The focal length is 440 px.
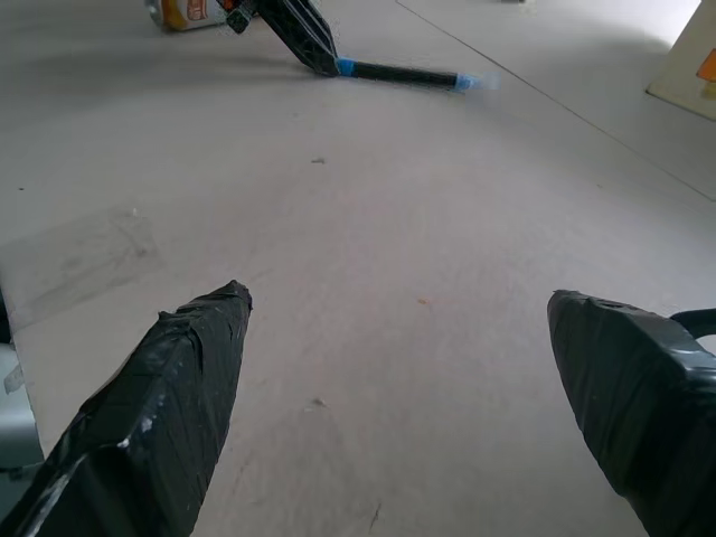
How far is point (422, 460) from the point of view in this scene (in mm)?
170

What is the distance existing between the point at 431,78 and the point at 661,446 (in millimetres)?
334

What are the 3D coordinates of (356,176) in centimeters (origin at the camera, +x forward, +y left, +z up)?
(27.6, -0.2, 5.8)

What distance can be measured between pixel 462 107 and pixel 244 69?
0.565 ft

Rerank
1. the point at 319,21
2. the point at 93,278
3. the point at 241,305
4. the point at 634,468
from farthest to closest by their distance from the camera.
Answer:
the point at 319,21 > the point at 93,278 > the point at 241,305 > the point at 634,468

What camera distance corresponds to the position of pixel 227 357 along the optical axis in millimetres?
86

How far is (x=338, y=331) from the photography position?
8.12 inches

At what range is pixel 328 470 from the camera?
166 mm

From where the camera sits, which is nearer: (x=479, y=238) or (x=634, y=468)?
(x=634, y=468)

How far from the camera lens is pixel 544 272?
239mm

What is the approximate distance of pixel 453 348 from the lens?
20.5 centimetres

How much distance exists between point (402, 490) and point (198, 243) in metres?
0.16

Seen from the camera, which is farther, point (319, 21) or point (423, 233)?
point (319, 21)

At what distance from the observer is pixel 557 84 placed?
367 mm

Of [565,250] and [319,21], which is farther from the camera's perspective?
[319,21]

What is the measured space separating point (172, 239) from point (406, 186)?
0.14 meters

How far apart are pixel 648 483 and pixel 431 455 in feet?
0.37

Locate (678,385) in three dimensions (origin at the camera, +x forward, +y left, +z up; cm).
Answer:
(6.2, -4.6, -1.7)

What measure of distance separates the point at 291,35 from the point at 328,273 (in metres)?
0.21

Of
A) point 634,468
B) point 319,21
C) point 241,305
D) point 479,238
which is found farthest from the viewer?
point 319,21

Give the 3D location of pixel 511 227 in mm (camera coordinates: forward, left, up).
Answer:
(259, -93, 24)

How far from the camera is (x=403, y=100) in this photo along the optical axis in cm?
33.4

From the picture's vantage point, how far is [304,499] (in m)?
0.16
